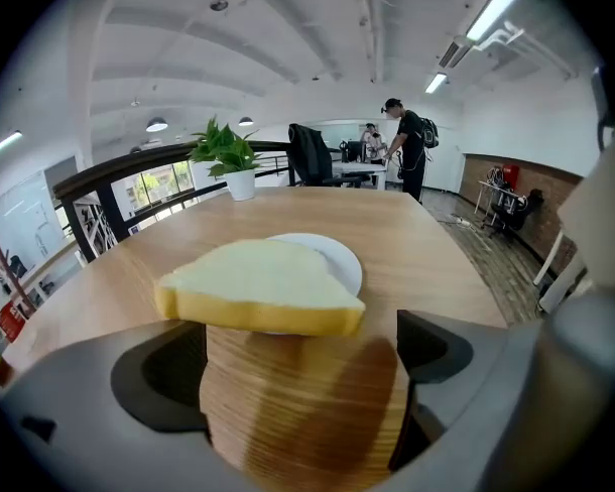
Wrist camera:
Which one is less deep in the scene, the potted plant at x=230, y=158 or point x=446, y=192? potted plant at x=230, y=158
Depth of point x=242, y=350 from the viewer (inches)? 4.1
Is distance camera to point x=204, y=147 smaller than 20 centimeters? no
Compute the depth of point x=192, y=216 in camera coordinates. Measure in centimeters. 39.1
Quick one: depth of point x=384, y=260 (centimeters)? 18.2
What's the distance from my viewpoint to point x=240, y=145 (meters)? 0.385
